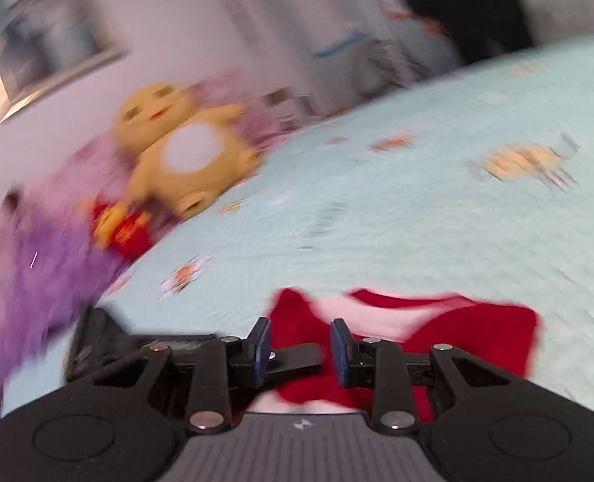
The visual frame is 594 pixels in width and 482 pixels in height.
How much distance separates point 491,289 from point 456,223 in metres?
0.091

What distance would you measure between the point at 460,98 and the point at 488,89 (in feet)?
0.214

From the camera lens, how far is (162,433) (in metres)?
0.049

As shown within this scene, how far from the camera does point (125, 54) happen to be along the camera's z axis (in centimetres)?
130.3

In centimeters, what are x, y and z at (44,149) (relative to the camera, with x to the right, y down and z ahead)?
(-111.4, -40.9, 106.8)

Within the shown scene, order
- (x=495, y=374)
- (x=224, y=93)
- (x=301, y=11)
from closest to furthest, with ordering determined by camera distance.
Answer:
(x=495, y=374), (x=224, y=93), (x=301, y=11)

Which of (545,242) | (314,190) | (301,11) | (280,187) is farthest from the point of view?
(301,11)

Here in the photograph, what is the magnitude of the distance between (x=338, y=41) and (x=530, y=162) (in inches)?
82.73

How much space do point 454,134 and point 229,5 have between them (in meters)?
2.045

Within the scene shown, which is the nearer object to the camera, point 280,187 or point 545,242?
point 545,242

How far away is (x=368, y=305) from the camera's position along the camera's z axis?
0.722ft

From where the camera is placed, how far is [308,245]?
0.371 metres

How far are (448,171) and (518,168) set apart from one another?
88 millimetres

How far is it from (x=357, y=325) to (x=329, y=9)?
2274mm

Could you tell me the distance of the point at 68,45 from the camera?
1.082 metres

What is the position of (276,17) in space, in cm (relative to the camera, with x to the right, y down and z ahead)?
(-15.8, -165.6, 198.1)

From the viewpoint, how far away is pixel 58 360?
20.95 inches

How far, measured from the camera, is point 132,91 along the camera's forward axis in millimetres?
1350

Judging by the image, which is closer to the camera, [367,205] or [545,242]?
[545,242]

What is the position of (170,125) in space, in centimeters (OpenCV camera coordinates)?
(-47.5, -43.5, 110.3)

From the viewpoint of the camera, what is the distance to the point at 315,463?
0.046 meters

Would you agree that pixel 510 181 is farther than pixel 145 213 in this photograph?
No

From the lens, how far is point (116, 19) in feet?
4.071
